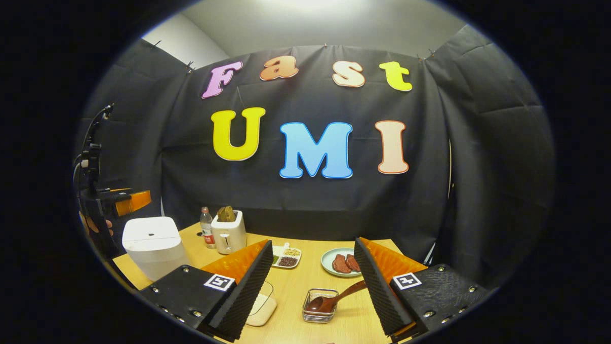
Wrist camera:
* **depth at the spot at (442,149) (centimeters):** 66.6
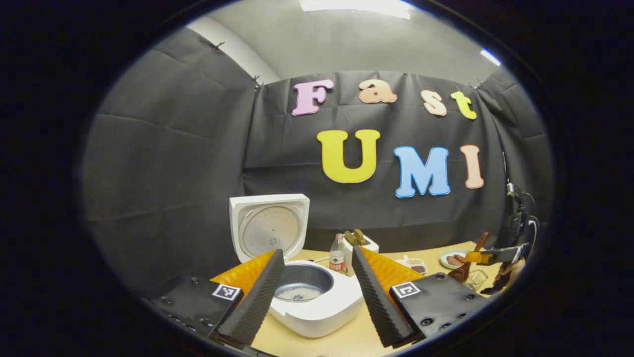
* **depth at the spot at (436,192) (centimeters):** 75.8
